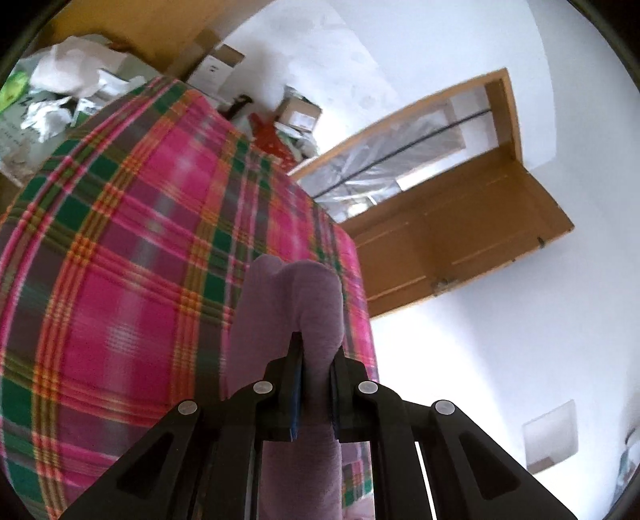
So which is further, pixel <379, 315> or pixel <298, 305>?
Answer: pixel <379, 315>
Distance from pixel <440, 278> to pixel <298, 305>?
Answer: roughly 5.1ft
Kindly provide the distance between pixel <520, 295> and pixel <346, 392>.
Answer: roughly 5.8ft
Give the depth of pixel <440, 278> relative to the camera.
Answer: roughly 4.8ft
From where this photo was taken, how far away is pixel <520, 295>?
Answer: roughly 4.0ft
Depth to pixel <501, 309>, please.
Answer: roughly 4.3ft
